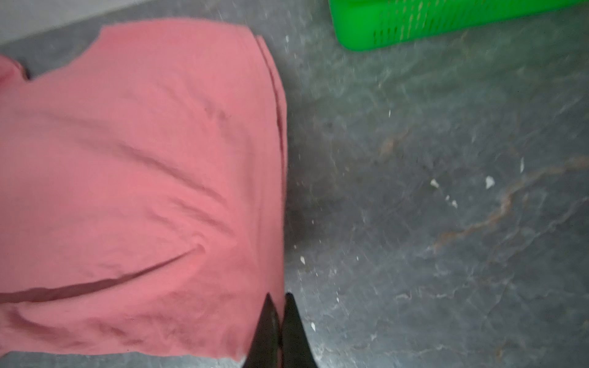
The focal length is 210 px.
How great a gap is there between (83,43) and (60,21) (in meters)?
0.096

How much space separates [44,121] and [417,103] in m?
0.502

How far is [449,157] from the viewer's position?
21.3 cm

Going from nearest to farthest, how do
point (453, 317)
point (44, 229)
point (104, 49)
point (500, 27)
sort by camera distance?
point (453, 317), point (500, 27), point (44, 229), point (104, 49)

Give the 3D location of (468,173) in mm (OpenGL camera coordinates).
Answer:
(186, 10, -206)

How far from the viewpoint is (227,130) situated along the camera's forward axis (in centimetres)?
23.7

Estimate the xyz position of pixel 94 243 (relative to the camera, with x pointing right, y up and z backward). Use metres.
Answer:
(-0.227, -0.067, -0.249)

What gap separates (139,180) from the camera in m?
0.248

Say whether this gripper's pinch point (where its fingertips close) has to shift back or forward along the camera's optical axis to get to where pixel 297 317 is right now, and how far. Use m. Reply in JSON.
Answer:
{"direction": "back", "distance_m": 0.019}

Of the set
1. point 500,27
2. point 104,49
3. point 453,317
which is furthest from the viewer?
point 104,49

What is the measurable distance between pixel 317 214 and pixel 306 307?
0.087 metres

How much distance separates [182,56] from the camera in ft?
0.923

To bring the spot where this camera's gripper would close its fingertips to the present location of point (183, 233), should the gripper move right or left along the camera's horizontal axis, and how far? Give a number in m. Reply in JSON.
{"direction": "left", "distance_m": 0.105}

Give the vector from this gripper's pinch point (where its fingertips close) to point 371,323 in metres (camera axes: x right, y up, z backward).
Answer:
(0.083, -0.070, -0.094)

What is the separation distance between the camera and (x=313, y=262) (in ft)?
0.695

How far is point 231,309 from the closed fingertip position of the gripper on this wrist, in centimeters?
12.2

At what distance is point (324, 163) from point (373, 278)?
121mm

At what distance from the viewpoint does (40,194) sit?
0.271 m

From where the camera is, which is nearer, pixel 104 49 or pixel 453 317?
pixel 453 317

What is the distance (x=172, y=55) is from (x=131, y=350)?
0.331m

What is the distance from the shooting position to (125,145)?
0.861ft

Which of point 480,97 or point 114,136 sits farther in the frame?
point 114,136

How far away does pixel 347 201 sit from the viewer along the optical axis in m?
0.221

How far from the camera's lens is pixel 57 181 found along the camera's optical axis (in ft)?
0.889

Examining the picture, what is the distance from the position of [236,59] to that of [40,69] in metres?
0.429

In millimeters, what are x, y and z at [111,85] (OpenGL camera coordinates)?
(-244, 132, -295)
